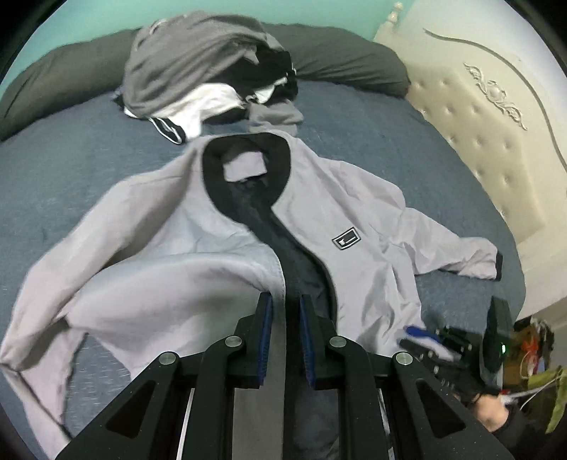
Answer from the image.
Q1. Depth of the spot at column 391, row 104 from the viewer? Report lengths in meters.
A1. Approximately 0.717m.

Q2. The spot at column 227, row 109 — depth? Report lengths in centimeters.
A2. Approximately 38.9cm.

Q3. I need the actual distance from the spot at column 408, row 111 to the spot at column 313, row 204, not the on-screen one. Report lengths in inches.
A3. Approximately 32.4in.

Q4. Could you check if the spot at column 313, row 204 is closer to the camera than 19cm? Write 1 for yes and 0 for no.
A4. 0

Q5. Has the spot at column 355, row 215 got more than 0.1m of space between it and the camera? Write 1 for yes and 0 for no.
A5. 1

